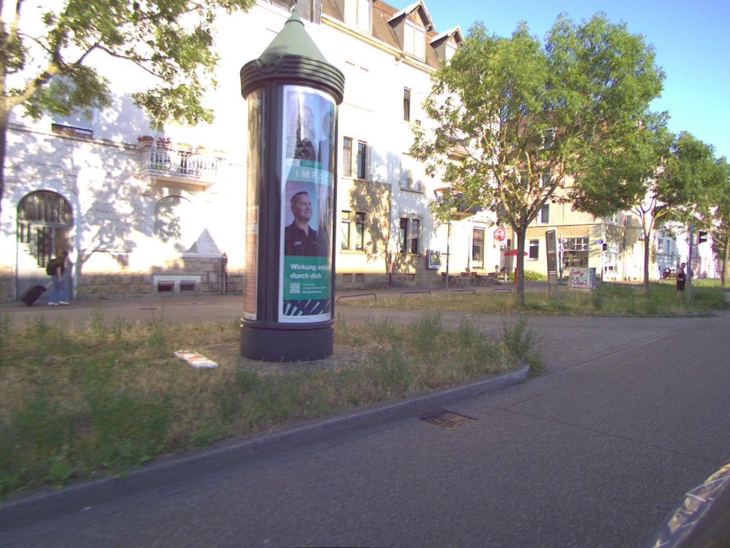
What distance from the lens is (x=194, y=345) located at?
748cm

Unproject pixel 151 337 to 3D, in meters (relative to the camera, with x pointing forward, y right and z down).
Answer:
(6.68, -3.23, 0.93)

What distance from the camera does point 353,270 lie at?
21.6m

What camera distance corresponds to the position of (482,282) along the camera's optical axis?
29255 millimetres

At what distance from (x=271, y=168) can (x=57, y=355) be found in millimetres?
3854

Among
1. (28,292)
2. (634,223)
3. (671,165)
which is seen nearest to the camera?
(28,292)

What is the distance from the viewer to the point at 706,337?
10.6 metres

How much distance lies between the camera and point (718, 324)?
1305 cm

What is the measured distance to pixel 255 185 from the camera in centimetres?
683

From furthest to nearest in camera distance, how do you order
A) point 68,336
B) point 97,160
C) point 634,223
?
point 634,223
point 97,160
point 68,336

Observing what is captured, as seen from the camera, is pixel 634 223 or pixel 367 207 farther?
pixel 634 223

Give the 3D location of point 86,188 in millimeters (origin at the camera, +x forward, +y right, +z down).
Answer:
(14064, -8983, -2661)

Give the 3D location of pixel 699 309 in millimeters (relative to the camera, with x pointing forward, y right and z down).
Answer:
(16386, 11478, 1179)

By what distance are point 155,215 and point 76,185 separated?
8.68ft

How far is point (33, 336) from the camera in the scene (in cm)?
684

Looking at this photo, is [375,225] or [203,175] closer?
[203,175]

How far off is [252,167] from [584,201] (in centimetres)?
1362

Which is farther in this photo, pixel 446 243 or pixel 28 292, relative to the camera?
pixel 446 243

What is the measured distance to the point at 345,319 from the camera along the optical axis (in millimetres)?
10448

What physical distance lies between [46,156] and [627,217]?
47.5 meters

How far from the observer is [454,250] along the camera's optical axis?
89.6 feet

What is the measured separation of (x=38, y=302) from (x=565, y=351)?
14269 mm

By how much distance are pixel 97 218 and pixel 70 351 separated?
395 inches
